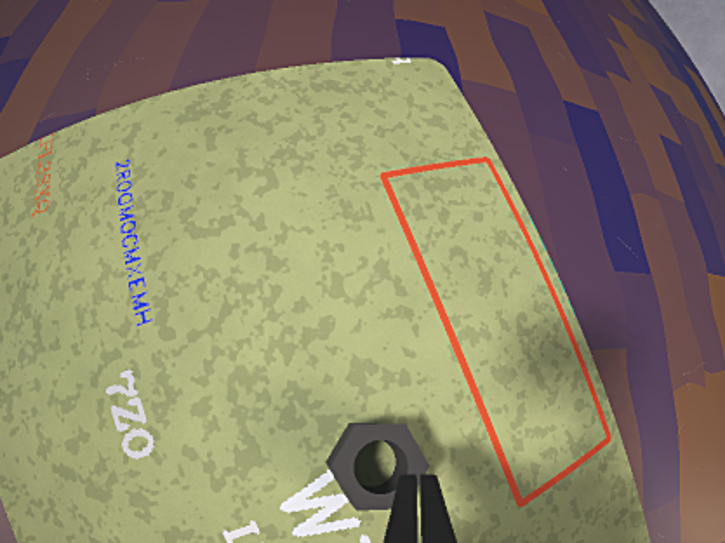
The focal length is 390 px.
Of the two, the surface at column 79, row 155 and the nut @ column 402, row 463, the farther is the surface at column 79, row 155.
From where the picture was taken, the surface at column 701, row 214 is about ten inches away.
The distance from the camera to the surface at column 687, row 416 comes out to seven inches.
Between the surface at column 292, row 496 and the surface at column 538, row 368, the one lying at greater depth is the surface at column 538, row 368.
From the camera's viewpoint, the closer of the surface at column 207, row 423 and the surface at column 532, row 437 is the surface at column 207, row 423.
The surface at column 701, row 214 lies at a distance from the nut @ column 402, row 463 of about fourteen inches.
